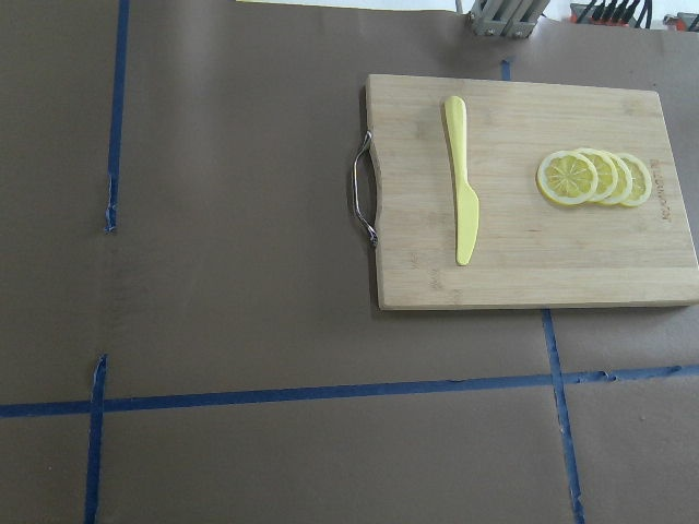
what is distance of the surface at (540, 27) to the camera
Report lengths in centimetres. 58.3 cm
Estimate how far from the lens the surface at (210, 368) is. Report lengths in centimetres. 42.8 cm
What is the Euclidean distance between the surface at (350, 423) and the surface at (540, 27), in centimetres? 48.6 cm
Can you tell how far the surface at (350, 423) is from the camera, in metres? 0.434 m
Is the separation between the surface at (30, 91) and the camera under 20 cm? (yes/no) no
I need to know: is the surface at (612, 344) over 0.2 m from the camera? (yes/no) yes
